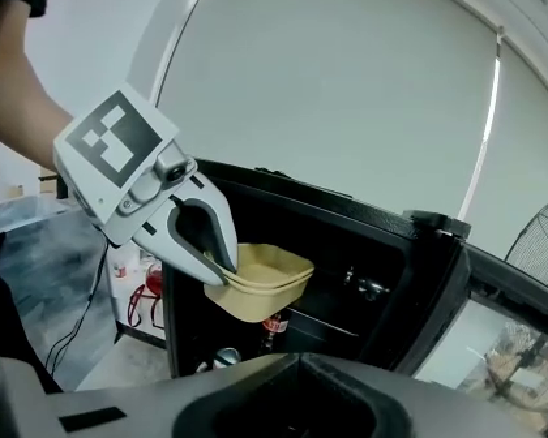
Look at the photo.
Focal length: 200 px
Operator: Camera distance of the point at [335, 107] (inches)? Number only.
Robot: 34.0
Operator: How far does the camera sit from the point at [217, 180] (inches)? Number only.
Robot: 10.4
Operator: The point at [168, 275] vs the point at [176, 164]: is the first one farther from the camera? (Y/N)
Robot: Y.
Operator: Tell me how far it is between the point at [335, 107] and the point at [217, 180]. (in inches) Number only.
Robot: 33.1
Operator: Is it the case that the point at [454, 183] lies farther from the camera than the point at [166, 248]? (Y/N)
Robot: Y.
